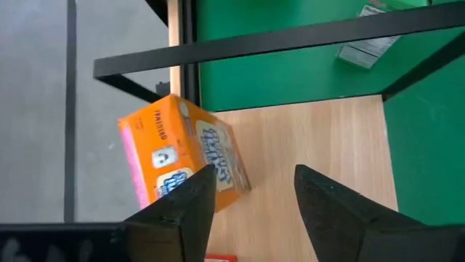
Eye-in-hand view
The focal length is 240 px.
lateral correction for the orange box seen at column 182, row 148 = Left
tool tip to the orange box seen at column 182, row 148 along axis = 2 centimeters
